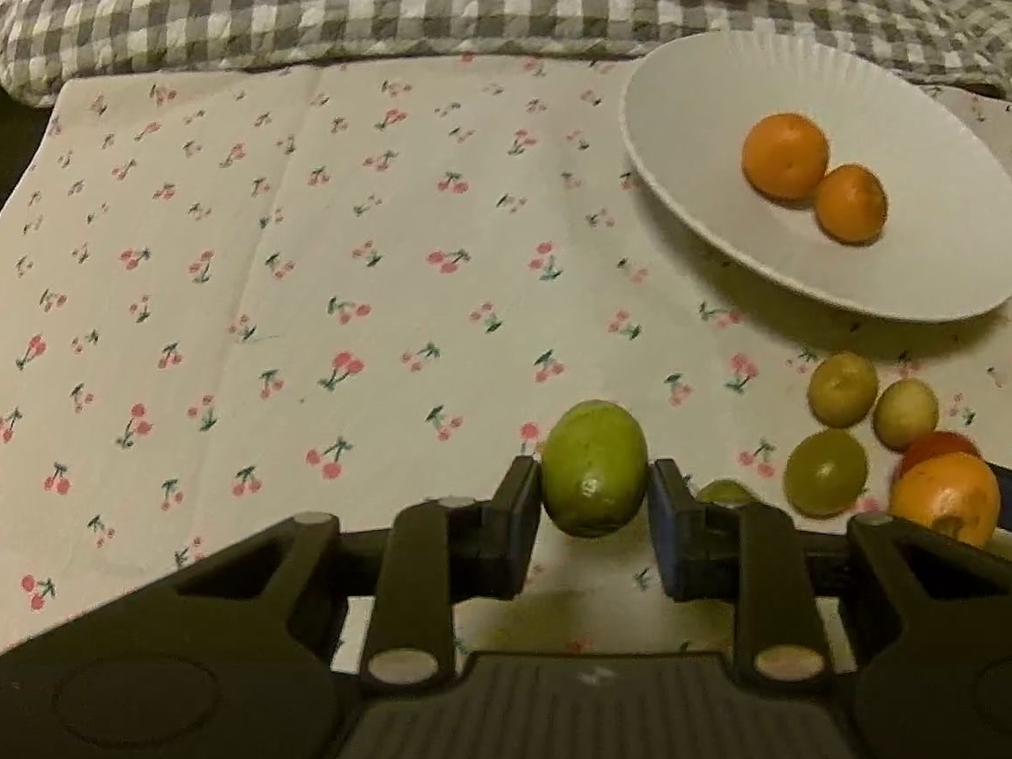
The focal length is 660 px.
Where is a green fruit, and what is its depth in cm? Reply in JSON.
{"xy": [593, 469], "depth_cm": 14.5}
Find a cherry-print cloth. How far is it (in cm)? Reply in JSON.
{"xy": [296, 273], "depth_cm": 25.6}
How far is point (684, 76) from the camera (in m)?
0.32
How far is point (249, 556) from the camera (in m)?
0.08
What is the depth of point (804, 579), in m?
0.08
